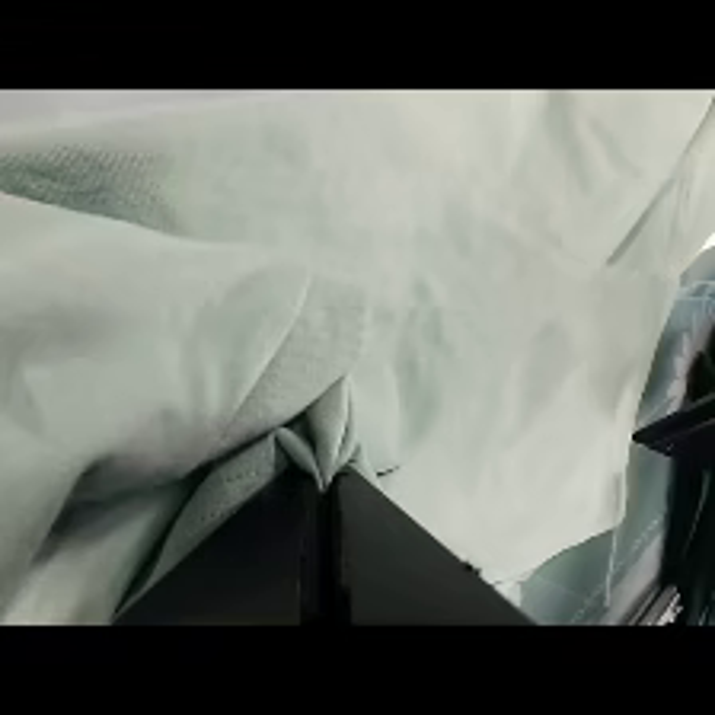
The picture puts pixel (x=710, y=595) at a depth of 0.66 m.
